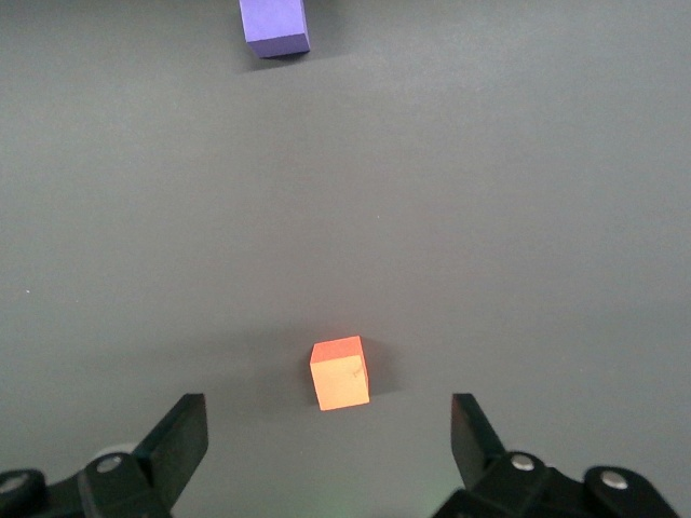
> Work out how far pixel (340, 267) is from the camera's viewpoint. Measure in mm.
528
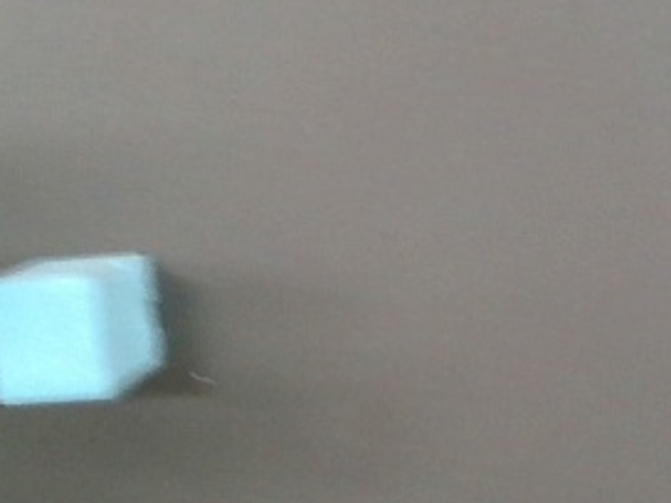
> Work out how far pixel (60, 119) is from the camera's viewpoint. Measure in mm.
508
